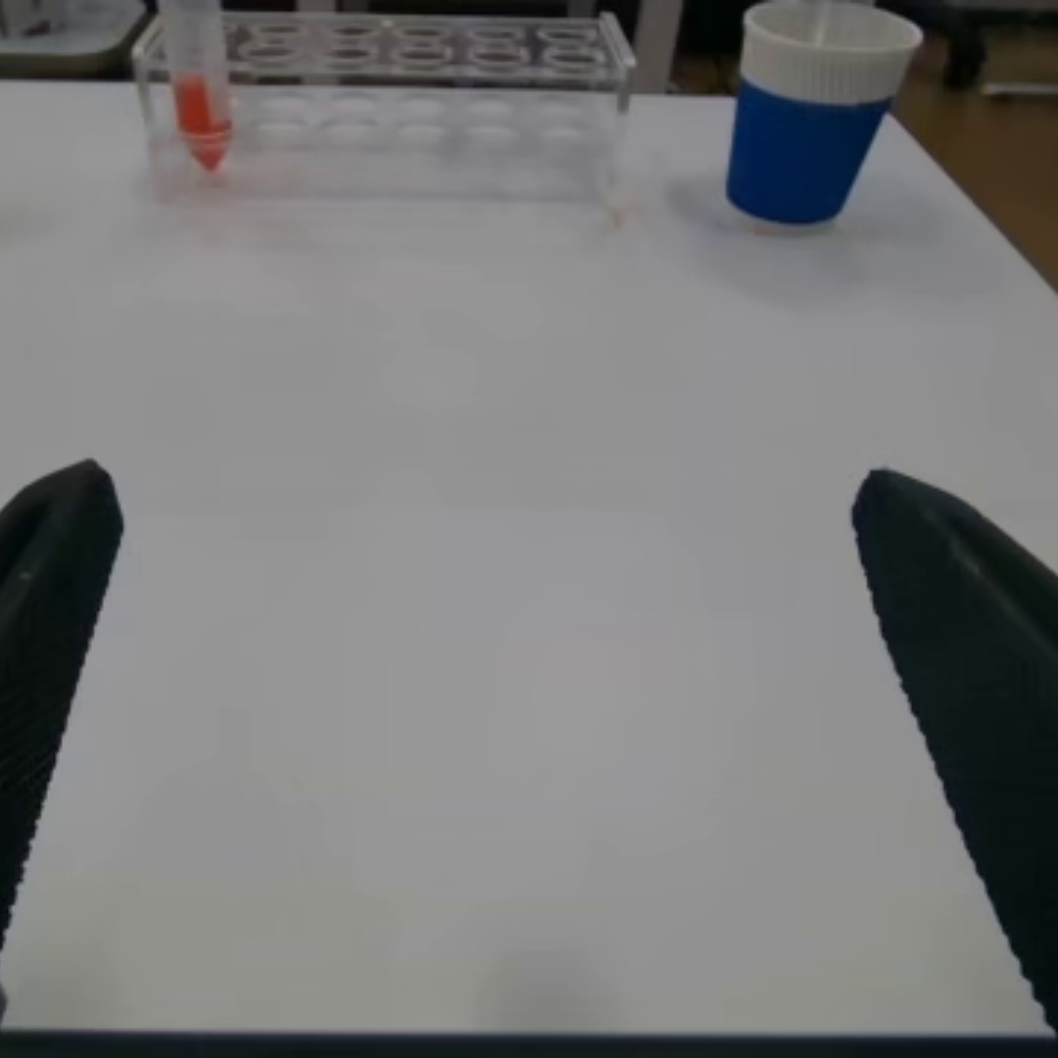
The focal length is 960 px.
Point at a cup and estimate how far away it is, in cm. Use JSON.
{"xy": [839, 89], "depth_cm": 42.6}
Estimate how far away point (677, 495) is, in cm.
34.3
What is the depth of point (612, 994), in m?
0.22
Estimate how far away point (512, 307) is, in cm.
43.2
